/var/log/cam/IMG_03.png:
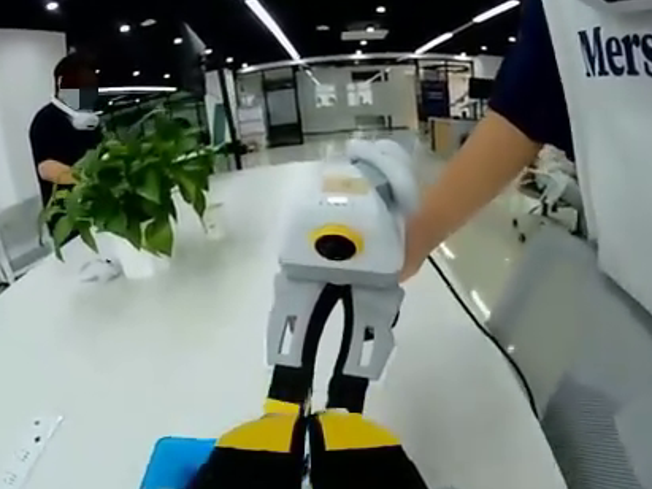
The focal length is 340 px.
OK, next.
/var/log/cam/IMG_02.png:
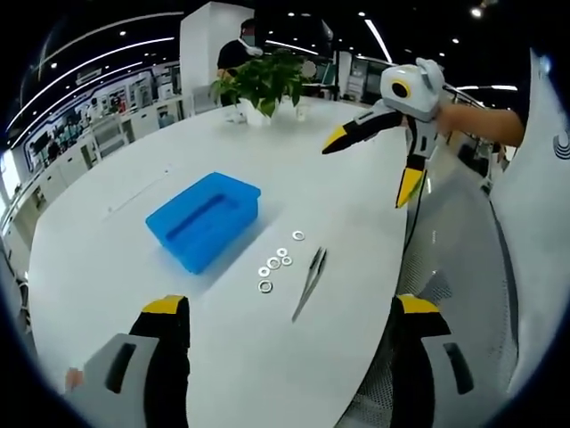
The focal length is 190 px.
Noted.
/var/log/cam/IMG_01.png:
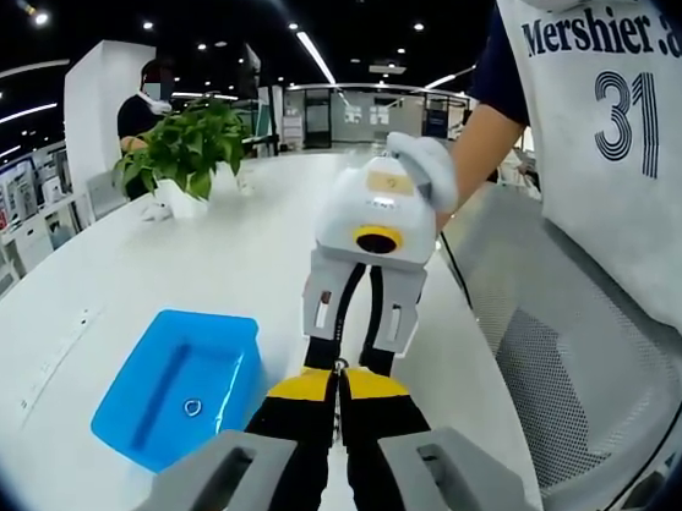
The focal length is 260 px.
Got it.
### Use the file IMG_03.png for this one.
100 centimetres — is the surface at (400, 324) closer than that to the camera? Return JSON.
{"answer": true}

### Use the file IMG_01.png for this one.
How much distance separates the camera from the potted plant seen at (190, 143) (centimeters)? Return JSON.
{"answer_cm": 47.1}

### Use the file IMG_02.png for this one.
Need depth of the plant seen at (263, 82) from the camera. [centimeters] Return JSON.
{"answer_cm": 52.3}

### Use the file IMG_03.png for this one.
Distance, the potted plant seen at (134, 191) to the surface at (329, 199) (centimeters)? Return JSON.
{"answer_cm": 47.8}

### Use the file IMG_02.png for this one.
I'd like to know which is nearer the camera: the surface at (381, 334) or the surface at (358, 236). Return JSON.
{"answer": "surface at (381, 334)"}

